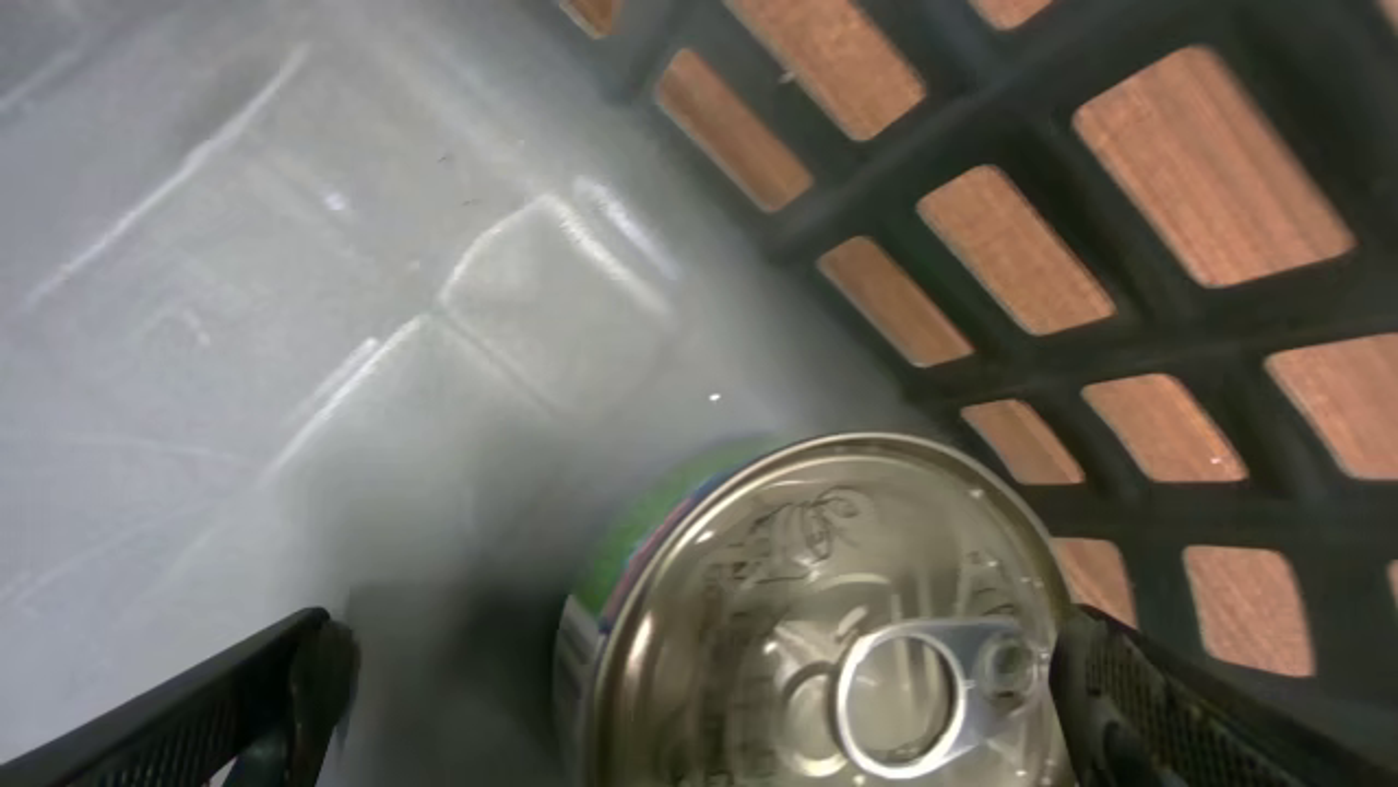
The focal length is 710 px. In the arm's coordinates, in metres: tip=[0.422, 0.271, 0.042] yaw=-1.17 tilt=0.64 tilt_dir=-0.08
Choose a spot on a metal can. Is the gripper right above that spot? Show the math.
Metal can: pixel (794, 615)
Spot straight below the gripper: (693, 645)
Gap right in the picture ≈ 0.011 m
Gap up in the picture ≈ 0.005 m
Picture right, in the arm's axes = (cos(yaw), sin(yaw)) = (cos(-1.17), sin(-1.17)) = (0.390, -0.921)
Picture up, in the arm's axes = (-sin(yaw), cos(yaw)) = (0.921, 0.390)
Move = gap right × picture right + gap up × picture up = 0.011 × (0.390, -0.921) + 0.005 × (0.921, 0.390) = (0.009, -0.008) m
Goal = tip + move = (0.422, 0.271) + (0.009, -0.008) = (0.431, 0.263) m
Length of the move = √(0.009² + (-0.008)²) = 0.012 m
Lined up (within 0.02 m)? 0.012 < 0.02, so yes
